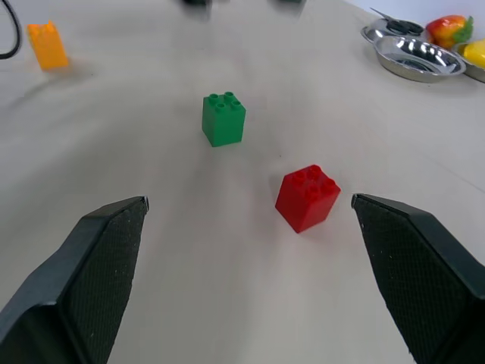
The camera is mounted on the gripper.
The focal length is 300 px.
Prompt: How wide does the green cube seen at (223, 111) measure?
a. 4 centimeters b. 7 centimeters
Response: a

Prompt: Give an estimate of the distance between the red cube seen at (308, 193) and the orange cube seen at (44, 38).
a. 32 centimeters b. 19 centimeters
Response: a

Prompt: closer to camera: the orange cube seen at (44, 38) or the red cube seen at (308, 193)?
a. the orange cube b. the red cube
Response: b

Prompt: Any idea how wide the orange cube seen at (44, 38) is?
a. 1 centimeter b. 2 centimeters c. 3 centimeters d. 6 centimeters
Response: c

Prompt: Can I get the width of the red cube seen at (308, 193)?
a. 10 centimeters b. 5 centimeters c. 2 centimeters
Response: b

